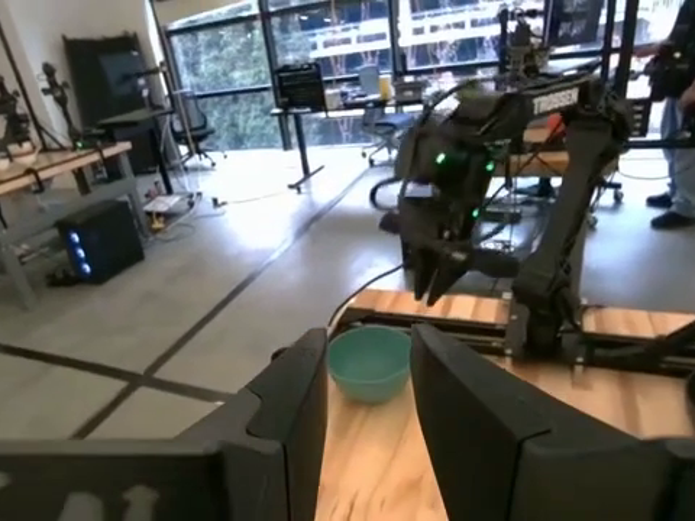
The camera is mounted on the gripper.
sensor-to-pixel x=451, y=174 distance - 0.56 m.
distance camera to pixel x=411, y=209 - 0.58 m.
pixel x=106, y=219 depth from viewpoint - 3.46 m.
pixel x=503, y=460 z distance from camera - 0.06 m.
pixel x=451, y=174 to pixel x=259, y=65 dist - 5.32 m.
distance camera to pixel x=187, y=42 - 5.35 m.
